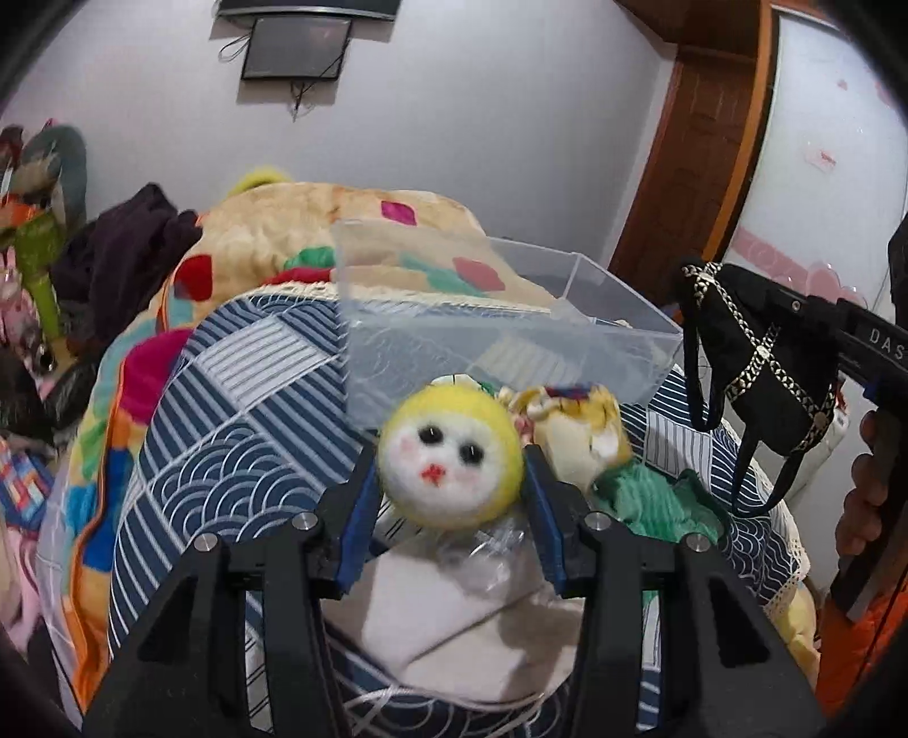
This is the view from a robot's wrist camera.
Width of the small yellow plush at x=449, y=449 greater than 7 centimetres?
No.
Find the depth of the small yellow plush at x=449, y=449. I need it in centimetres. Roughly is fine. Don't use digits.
Ten centimetres.
